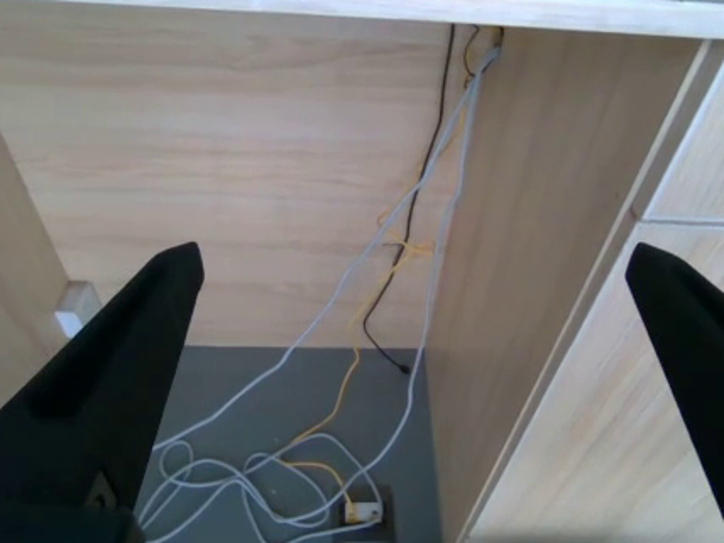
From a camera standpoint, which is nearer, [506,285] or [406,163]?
[506,285]

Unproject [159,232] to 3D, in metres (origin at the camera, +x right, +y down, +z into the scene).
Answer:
(-0.370, -0.069, 1.064)

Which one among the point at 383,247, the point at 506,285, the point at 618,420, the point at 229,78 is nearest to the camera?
the point at 618,420

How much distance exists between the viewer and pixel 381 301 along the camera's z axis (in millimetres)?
1179

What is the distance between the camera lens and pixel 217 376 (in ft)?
4.05

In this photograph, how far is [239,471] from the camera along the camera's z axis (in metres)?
1.11

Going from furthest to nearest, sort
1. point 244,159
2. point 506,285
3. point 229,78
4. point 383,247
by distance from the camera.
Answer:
point 383,247 > point 244,159 > point 229,78 > point 506,285

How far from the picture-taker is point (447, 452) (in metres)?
0.99

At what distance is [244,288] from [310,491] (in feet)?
1.37

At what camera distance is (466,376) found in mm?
872

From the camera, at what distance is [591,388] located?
1.762 ft

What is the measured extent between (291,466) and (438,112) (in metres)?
0.71

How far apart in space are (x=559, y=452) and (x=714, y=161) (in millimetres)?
394

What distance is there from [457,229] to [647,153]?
1.958 ft

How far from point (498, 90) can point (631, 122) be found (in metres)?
0.38

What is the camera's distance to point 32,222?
3.314 feet

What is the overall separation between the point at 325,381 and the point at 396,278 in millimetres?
284

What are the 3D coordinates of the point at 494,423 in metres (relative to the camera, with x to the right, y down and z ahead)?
(0.169, 0.194, 0.711)

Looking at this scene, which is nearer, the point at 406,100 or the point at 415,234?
the point at 406,100

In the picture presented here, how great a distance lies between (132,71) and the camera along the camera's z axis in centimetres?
85.0

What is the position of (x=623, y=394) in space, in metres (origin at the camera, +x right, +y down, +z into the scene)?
(0.256, 0.121, 0.544)

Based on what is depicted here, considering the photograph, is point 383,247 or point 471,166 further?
point 383,247

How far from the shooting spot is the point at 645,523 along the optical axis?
787 mm
